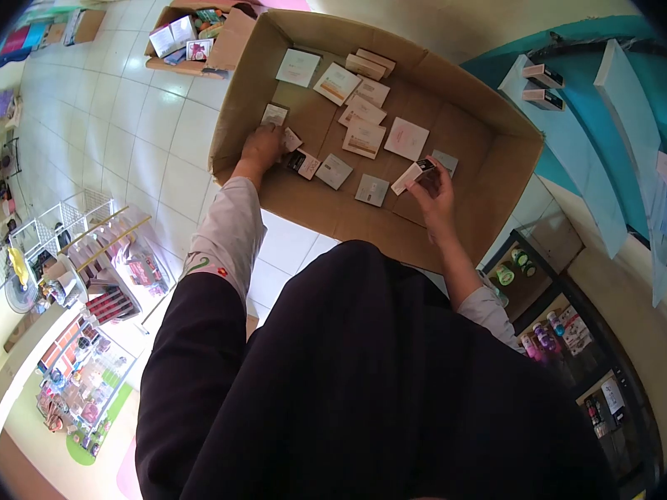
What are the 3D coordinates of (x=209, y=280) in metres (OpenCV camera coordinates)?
(-0.140, 0.033, 0.263)

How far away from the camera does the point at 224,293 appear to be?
26.4 cm

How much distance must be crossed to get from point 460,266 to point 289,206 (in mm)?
336

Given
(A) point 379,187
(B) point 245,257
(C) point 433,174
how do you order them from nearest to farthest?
(B) point 245,257 < (C) point 433,174 < (A) point 379,187

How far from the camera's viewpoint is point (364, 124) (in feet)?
1.660

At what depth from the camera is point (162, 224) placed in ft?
4.115

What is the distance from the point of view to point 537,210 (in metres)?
0.989

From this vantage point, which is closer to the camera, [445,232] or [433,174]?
[445,232]

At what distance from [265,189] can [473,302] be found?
44.0cm

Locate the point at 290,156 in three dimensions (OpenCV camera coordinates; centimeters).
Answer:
(-10.1, -22.5, 58.2)

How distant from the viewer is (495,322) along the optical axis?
0.309 m

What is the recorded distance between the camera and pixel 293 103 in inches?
20.50

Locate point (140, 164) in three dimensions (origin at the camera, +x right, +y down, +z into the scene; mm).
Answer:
(-1084, -492, 1084)

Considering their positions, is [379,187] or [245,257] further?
[379,187]

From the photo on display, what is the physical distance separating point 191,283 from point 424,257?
0.433 meters

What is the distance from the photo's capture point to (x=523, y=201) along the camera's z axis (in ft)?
3.268

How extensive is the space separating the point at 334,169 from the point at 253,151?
19.8 cm

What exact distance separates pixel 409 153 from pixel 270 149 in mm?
298

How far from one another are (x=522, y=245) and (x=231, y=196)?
122.0cm

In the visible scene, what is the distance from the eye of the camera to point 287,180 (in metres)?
0.559

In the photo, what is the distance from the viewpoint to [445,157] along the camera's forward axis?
535 millimetres

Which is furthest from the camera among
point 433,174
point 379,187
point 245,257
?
point 379,187
